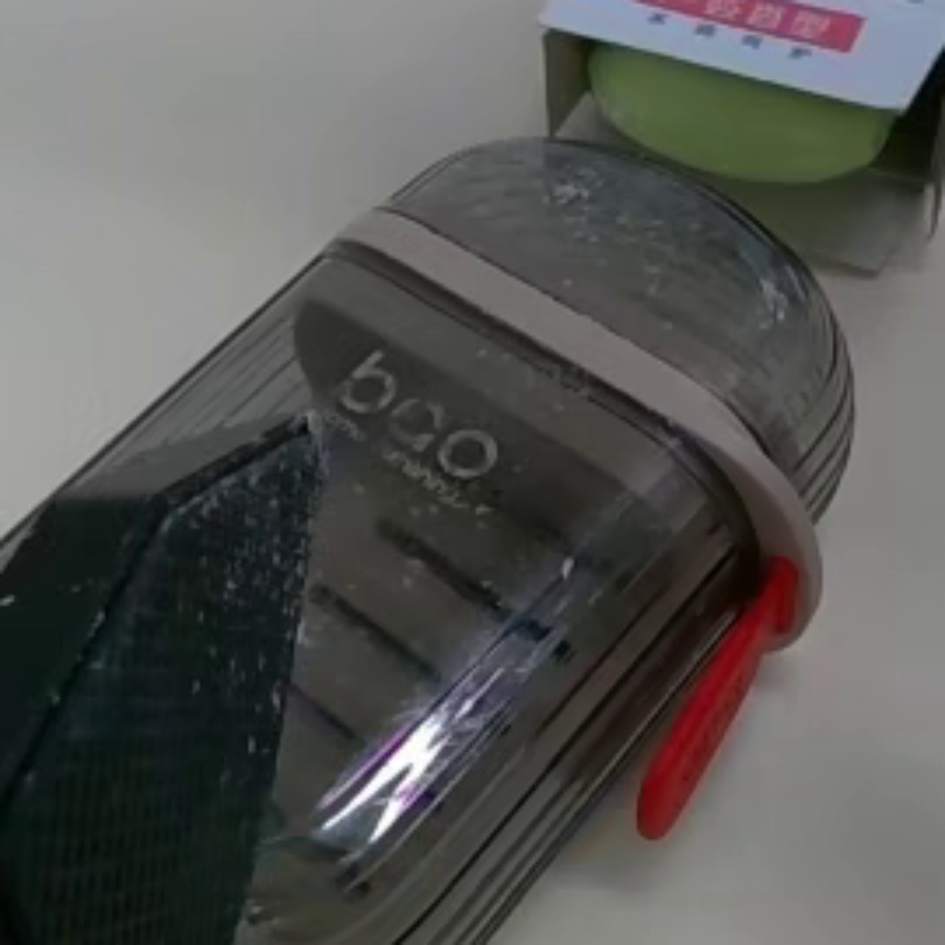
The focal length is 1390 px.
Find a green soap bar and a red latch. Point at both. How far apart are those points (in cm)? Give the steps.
Green soap bar: pixel (722, 124), depth ≈ 20.0 cm
Red latch: pixel (761, 631), depth ≈ 15.1 cm
Offset across the image ≈ 6.5 cm
Depth offset = 20.0 - 15.1 = 4.9 cm
Straight-line distance = √(offset across the image² + depth offset²) = √(6.5² + 4.9²) = 8.1 cm
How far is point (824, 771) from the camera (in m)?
0.16
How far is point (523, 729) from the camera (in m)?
0.14
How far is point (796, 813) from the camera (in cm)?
15.6
